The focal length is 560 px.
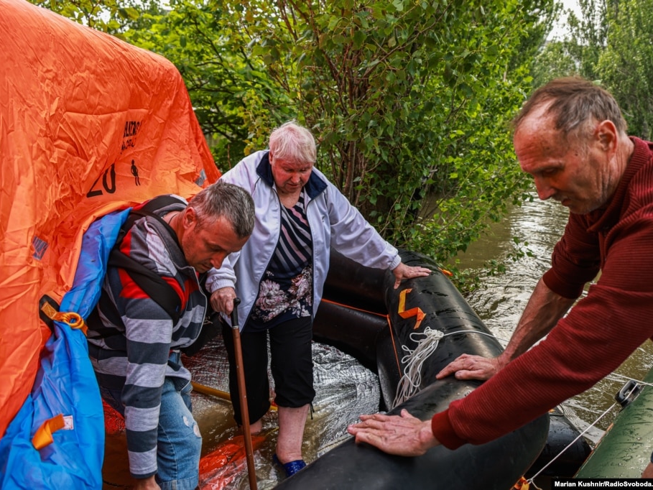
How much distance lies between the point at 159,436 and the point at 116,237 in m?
0.75

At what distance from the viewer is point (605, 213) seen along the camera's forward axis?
58.3 inches

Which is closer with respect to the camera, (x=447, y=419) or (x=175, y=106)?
(x=447, y=419)

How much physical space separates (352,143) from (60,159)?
8.41ft

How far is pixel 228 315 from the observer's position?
2501mm

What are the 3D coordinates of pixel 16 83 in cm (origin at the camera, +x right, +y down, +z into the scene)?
(-113, -59, 206)

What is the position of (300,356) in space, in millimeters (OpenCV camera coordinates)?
(-129, 553, 2810)

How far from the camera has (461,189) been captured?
5.07 meters

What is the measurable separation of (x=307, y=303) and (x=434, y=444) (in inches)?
52.5

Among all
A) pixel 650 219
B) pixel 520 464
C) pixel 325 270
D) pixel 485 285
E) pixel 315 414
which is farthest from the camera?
pixel 485 285

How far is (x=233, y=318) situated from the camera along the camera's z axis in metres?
2.57

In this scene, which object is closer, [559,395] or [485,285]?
[559,395]

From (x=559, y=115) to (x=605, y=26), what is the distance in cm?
2942

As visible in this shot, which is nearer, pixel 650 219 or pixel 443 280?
pixel 650 219

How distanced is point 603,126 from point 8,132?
6.18 ft

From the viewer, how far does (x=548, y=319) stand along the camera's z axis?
82.3 inches

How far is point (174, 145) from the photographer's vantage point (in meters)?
3.58

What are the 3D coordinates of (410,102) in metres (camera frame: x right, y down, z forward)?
(0.64, -1.09, 4.29)

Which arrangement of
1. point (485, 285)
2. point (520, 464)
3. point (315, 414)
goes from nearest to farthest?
point (520, 464) → point (315, 414) → point (485, 285)

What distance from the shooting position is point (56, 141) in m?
2.26

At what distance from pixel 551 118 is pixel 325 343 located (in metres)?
2.97

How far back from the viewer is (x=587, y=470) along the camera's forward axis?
2.44 metres

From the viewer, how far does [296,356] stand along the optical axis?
9.19ft
